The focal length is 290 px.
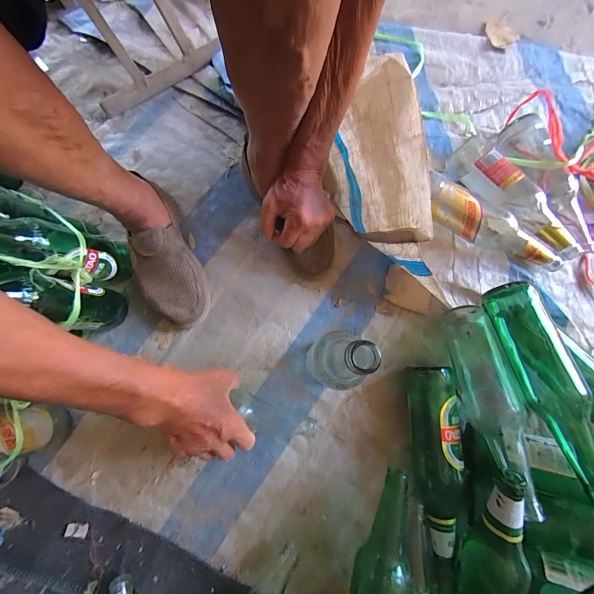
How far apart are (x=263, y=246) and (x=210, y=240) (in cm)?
9.8

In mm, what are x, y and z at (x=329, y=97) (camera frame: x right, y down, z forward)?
(39, -240, 348)

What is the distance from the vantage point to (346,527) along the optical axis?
1.423 feet

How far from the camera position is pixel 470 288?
0.494 m

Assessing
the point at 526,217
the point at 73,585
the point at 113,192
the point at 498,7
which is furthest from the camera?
the point at 498,7

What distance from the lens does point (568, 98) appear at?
0.629 m

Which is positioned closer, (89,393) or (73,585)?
(89,393)

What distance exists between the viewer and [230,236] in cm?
53.3

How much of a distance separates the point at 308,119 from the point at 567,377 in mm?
457

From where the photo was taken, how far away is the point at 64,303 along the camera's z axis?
0.393 meters

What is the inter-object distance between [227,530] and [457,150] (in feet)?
2.457

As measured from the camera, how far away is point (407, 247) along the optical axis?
0.422 meters

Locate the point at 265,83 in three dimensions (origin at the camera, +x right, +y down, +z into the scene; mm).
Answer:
(-32, -220, 298)

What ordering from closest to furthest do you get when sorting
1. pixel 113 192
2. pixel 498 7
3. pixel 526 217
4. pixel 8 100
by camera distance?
pixel 8 100 < pixel 113 192 < pixel 526 217 < pixel 498 7

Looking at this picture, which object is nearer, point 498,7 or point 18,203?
point 18,203

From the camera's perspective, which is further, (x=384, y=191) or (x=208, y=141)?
(x=208, y=141)

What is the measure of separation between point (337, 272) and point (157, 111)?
19.97 inches

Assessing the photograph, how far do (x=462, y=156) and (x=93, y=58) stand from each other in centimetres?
81.7

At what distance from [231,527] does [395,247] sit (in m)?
0.496

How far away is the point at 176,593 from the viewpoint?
1.402 ft

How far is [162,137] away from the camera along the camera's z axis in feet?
1.911

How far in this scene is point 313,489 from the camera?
0.442 metres

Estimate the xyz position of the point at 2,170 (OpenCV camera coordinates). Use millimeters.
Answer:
(-284, -122, 279)
